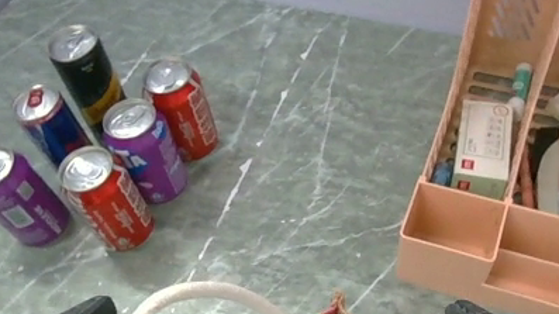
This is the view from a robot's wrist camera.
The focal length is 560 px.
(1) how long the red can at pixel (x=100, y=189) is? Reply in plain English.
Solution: Around 12 cm long.
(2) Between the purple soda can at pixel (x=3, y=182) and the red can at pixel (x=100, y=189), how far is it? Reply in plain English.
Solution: Just about 10 cm.
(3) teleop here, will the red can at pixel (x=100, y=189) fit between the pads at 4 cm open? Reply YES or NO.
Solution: NO
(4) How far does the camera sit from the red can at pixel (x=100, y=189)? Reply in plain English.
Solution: 52 cm.
